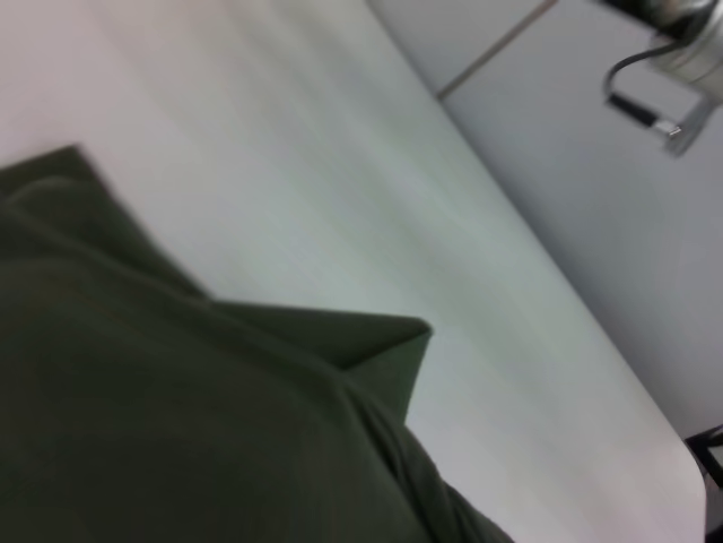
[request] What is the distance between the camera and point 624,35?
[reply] 19.7 inches
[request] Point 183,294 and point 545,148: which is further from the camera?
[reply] point 545,148
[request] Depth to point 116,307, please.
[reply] 9.7 inches
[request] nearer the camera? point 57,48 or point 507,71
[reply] point 57,48
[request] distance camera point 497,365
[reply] 16.7 inches
